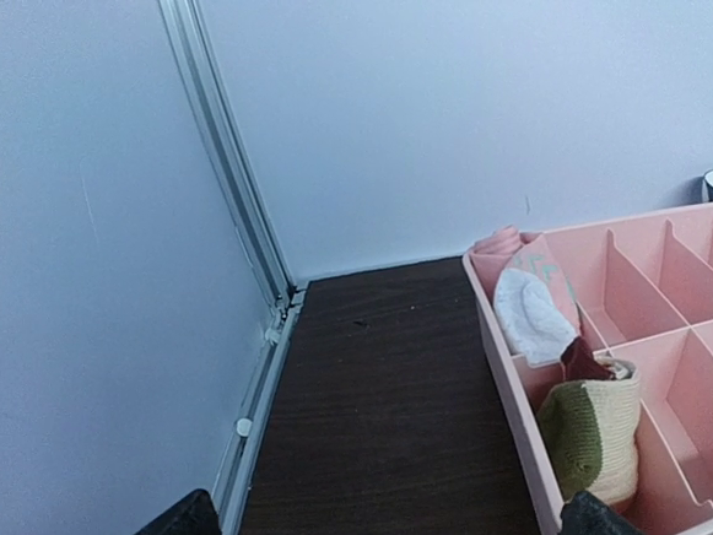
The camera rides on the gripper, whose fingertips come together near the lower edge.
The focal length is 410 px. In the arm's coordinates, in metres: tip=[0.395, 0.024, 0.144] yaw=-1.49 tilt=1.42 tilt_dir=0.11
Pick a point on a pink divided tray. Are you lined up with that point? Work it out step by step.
Pink divided tray: at (671, 282)
Where the gripper would land if lowered vertically: below the image
Gap right in the image ≈ 0.225 m
Gap up in the image ≈ 0.210 m
Image right, in the arm's axes = (cos(yaw), sin(yaw)) = (cos(-1.49), sin(-1.49)) = (0.081, -0.997)
Image up, in the arm's axes = (-sin(yaw), cos(yaw)) = (0.997, 0.081)
Move = gap right * image right + gap up * image up = 0.225 * (0.081, -0.997) + 0.210 * (0.997, 0.081) = (0.228, -0.207) m
Goal = tip + move = (0.395, 0.024) + (0.228, -0.207) = (0.623, -0.183) m
Distance to move = sqrt(0.228^2 + (-0.207)^2) = 0.308 m
Lined up (within 0.02 m)? 0.308 >= 0.02, so no
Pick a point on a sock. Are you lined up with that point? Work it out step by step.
Sock: at (538, 331)
Where the gripper would land if lowered vertically: below the image
Gap right in the image ≈ 0.076 m
Gap up in the image ≈ 0.135 m
Image right, in the arm's axes = (cos(yaw), sin(yaw)) = (cos(-1.49), sin(-1.49)) = (0.081, -0.997)
Image up, in the arm's axes = (-sin(yaw), cos(yaw)) = (0.997, 0.081)
Move = gap right * image right + gap up * image up = 0.076 * (0.081, -0.997) + 0.135 * (0.997, 0.081) = (0.141, -0.065) m
Goal = tip + move = (0.395, 0.024) + (0.141, -0.065) = (0.536, -0.041) m
Distance to move = sqrt(0.141^2 + (-0.065)^2) = 0.155 m
Lined up (within 0.02 m)? 0.155 >= 0.02, so no
